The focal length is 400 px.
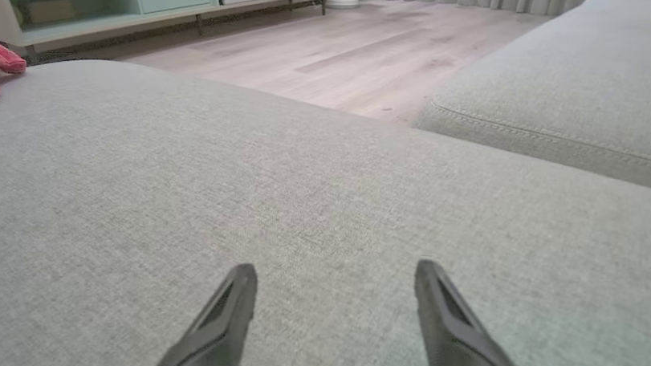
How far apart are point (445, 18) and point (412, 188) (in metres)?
3.042

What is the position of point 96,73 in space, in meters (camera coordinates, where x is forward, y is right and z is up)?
(0.412, -0.228, 0.108)

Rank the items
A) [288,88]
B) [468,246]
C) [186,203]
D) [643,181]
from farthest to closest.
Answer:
[288,88], [643,181], [186,203], [468,246]

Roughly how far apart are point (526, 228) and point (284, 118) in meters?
0.182

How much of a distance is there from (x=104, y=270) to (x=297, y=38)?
2.367m

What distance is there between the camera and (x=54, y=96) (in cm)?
34.0

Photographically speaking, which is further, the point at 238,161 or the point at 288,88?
the point at 288,88

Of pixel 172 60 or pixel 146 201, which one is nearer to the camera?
pixel 146 201

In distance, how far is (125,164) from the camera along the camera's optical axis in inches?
8.62

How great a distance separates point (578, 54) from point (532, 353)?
52.2 cm

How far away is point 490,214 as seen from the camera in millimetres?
177

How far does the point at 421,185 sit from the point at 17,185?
0.208 meters

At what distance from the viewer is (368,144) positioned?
0.251 metres

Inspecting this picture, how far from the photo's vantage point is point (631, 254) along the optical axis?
0.153 meters

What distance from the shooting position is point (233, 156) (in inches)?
8.98

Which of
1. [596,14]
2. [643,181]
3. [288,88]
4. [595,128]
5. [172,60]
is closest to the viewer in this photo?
[643,181]

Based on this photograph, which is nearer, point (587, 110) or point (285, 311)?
point (285, 311)

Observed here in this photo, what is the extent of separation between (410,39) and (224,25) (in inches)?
47.19

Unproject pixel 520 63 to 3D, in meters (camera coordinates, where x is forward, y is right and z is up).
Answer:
(0.509, 0.240, 0.147)

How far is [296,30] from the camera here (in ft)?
8.243

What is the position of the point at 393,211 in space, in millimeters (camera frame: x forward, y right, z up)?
(176, 30, -13)

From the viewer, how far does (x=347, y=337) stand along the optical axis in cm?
11.5

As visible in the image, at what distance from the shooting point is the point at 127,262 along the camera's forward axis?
0.485 feet
